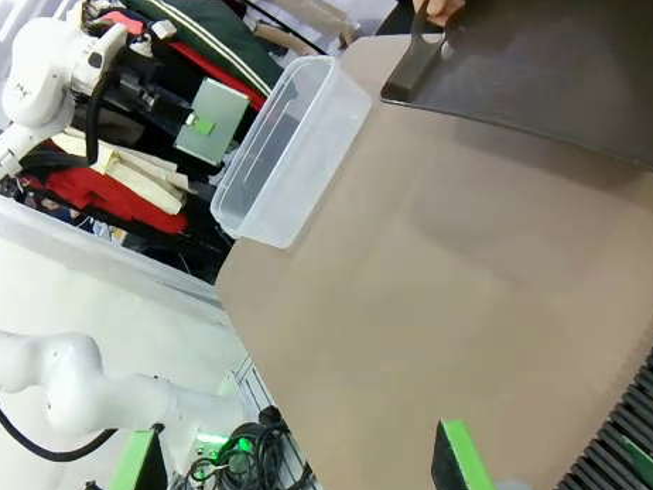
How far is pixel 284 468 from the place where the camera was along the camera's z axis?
2.722 ft

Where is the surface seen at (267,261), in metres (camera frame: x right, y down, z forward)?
(-0.103, 0.029, 0.896)

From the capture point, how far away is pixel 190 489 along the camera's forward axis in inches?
38.54

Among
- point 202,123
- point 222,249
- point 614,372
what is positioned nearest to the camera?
point 614,372

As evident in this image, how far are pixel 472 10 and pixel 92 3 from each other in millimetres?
1742

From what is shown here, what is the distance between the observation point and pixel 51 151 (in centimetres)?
178.2

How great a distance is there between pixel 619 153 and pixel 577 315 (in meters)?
0.14

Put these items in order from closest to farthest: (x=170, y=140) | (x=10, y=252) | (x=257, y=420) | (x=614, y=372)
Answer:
(x=614, y=372), (x=257, y=420), (x=10, y=252), (x=170, y=140)

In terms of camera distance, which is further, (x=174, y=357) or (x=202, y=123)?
(x=174, y=357)

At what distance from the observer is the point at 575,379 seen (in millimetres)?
368

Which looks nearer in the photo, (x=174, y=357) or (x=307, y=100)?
(x=307, y=100)

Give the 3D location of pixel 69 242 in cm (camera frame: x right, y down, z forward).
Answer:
(-109.7, -2.9, 200.6)

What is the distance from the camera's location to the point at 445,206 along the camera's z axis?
0.59 m

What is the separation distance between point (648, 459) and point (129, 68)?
794 mm

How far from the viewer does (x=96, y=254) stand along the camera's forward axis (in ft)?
6.78

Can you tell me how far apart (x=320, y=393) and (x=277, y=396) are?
0.10 m

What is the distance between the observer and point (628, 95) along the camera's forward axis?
13.14 inches

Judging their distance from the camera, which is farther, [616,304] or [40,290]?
[40,290]

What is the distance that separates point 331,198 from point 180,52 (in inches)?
48.30

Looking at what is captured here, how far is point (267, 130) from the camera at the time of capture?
936 mm

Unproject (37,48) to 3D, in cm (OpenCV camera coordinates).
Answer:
(-42.0, -30.3, 63.7)

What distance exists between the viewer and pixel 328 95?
0.76 m

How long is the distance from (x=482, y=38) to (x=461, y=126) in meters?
0.13
